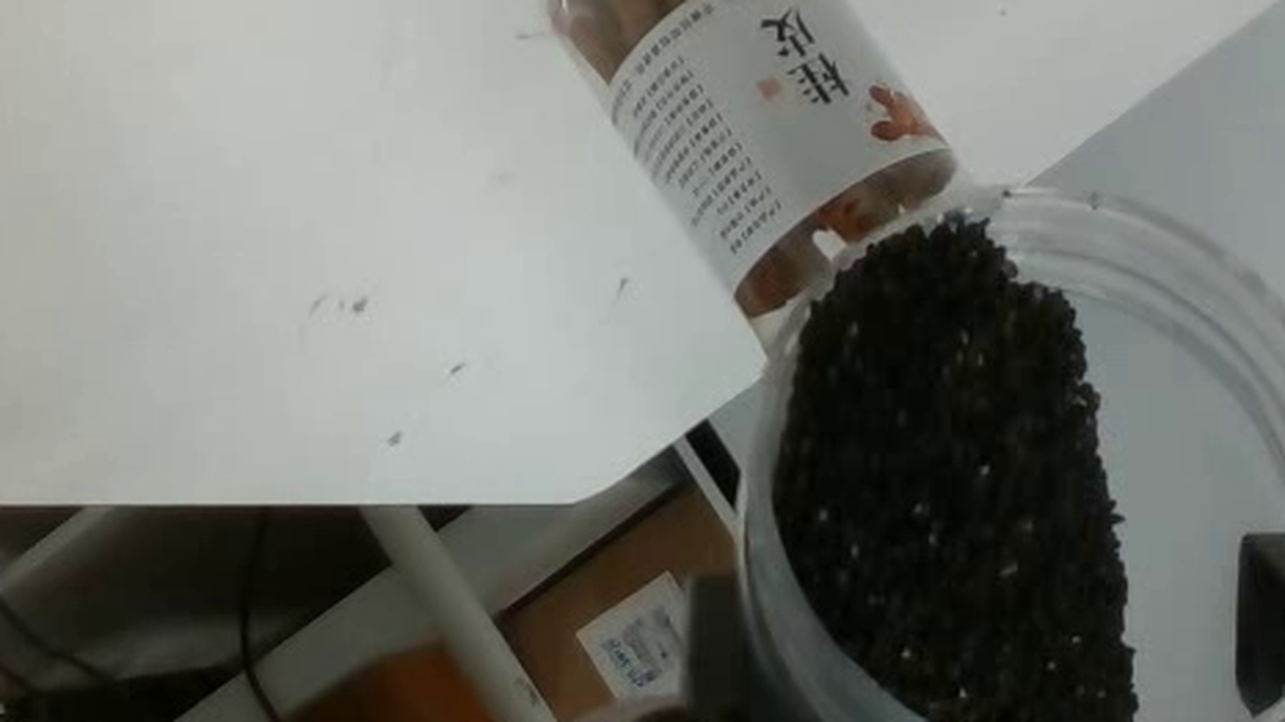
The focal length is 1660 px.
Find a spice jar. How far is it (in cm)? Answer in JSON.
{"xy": [751, 95], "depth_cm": 37.4}
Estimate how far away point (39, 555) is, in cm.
139.1
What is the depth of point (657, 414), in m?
0.814
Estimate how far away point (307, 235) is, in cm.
44.0
